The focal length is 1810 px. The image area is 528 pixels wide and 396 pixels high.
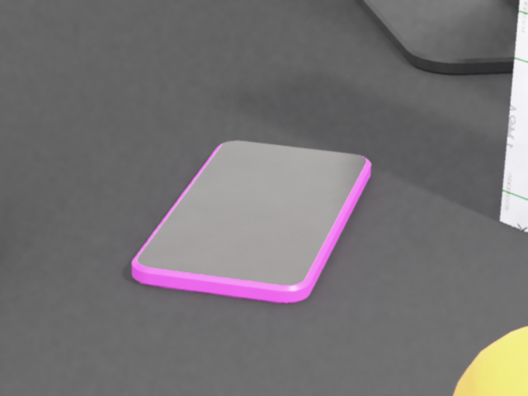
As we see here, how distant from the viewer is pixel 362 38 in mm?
1088

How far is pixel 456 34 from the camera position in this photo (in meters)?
1.069

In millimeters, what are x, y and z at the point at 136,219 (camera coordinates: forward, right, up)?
(828, -58, -10)

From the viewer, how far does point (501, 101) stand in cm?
99.3

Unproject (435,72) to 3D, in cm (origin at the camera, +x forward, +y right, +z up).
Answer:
(103.0, 9.7, 7.2)

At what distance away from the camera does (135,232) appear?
0.815m

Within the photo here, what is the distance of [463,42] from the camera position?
1.055 meters

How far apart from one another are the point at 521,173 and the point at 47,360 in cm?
24.6

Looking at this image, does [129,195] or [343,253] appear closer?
[343,253]

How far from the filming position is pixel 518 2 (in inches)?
44.14

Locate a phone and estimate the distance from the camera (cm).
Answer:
(255, 223), 80.8 cm

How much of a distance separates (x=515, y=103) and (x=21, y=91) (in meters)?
0.297

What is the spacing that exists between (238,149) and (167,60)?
164mm

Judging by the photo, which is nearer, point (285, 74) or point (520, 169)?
point (520, 169)

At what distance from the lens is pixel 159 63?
3.387ft

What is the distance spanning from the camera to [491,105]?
3.235ft

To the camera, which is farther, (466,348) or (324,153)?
(324,153)

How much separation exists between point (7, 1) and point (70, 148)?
10.10 inches
